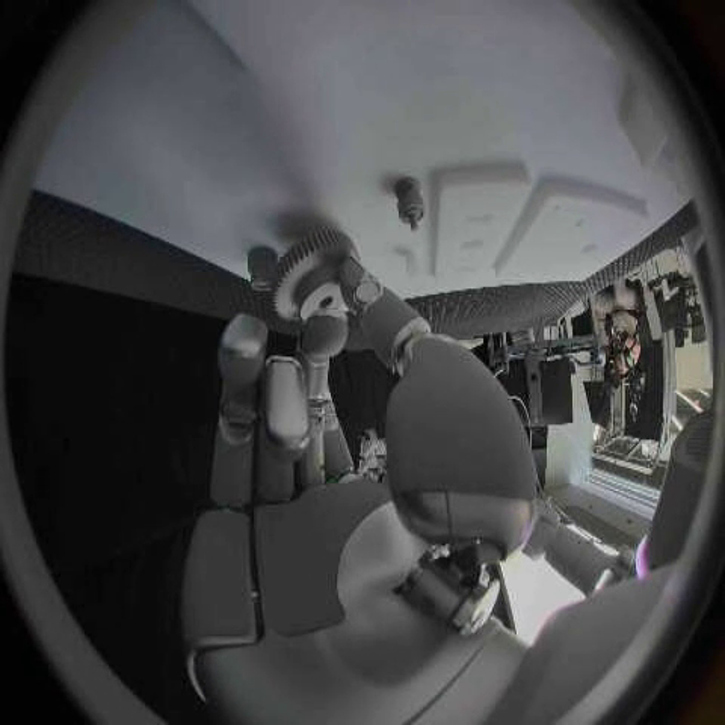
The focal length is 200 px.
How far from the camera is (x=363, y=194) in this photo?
94mm

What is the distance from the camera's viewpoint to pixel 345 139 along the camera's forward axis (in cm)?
6.4

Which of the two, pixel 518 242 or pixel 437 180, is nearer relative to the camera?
pixel 437 180

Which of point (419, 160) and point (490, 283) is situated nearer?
point (419, 160)

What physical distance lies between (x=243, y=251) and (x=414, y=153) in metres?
0.120

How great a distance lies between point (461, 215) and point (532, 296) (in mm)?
258

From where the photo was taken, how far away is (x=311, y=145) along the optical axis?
0.065m

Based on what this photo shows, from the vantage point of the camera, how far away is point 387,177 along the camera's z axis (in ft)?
0.273

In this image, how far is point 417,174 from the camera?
80 millimetres

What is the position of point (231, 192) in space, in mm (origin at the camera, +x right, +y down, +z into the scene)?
(-63, -68, 77)

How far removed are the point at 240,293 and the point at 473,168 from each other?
219 mm

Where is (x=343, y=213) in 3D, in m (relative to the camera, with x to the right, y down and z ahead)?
(-0.008, -0.069, 0.106)

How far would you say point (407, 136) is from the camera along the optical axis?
0.062 metres

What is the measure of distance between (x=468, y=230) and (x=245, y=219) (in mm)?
140

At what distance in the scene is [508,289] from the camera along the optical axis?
0.731 feet

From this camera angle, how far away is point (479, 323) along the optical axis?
0.419 meters

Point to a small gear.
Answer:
[308,266]

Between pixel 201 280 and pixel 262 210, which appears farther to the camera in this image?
pixel 201 280
